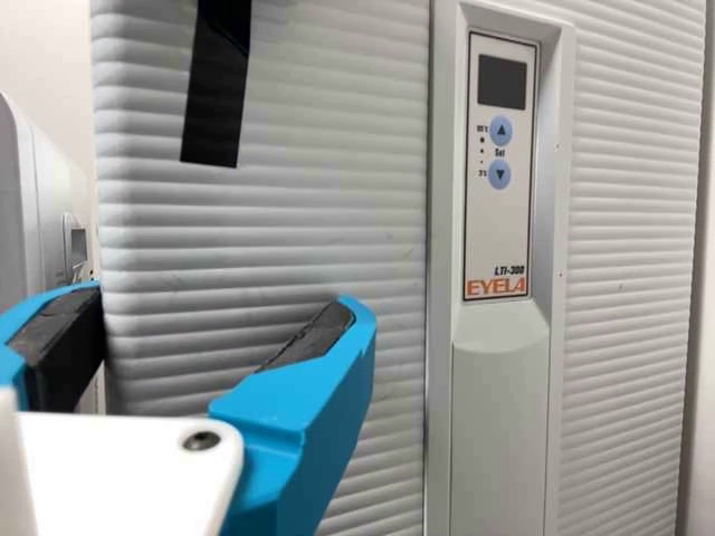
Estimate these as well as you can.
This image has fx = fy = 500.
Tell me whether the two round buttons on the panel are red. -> No, they're blue.
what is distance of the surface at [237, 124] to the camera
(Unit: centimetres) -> 14.1 cm.
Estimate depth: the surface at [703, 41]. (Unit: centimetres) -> 22.1 cm.
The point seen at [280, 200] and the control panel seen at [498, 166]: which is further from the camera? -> The control panel.
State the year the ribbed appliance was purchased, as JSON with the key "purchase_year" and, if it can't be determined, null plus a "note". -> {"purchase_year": null, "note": "The photo doesn't show when the appliance was purchased, so I can't tell."}
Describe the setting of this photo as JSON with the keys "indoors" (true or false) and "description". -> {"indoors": true, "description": "An indoor space, close up in front of a pale, horizontally ribbed appliance, with a light wall behind"}
